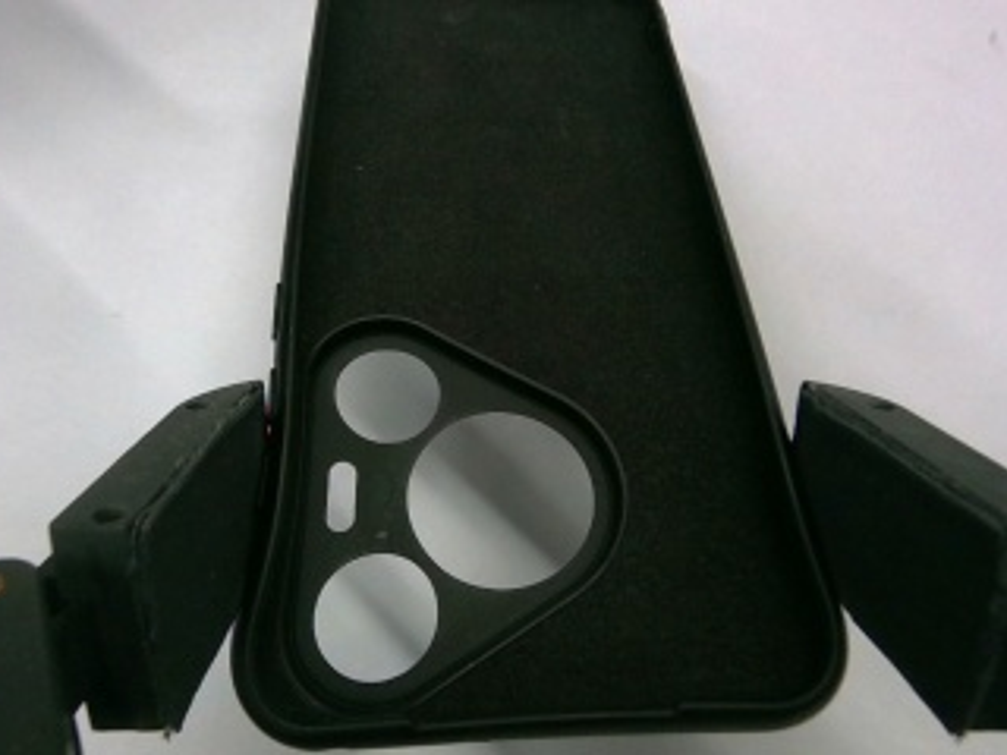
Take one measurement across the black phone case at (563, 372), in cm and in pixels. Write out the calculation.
True span ≈ 7.2 cm
Edge pixels: (275, 372), (766, 372)
Span in pixels = 766 − 275 = 491 px
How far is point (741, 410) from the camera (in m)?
0.101
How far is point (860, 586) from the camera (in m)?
0.080
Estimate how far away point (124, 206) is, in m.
0.171
